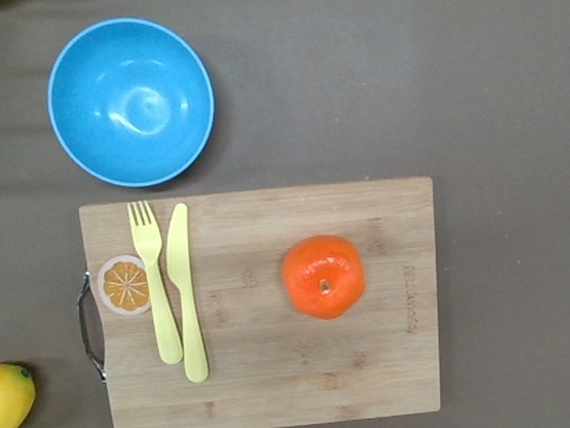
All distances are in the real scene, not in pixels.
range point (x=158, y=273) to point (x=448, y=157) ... 0.295 m.
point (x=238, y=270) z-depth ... 0.506 m.
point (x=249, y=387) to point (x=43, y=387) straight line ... 0.206 m.
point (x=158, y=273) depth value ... 0.500 m.
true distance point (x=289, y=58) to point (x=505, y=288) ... 0.308 m.
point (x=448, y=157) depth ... 0.511 m.
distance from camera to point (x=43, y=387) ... 0.532 m.
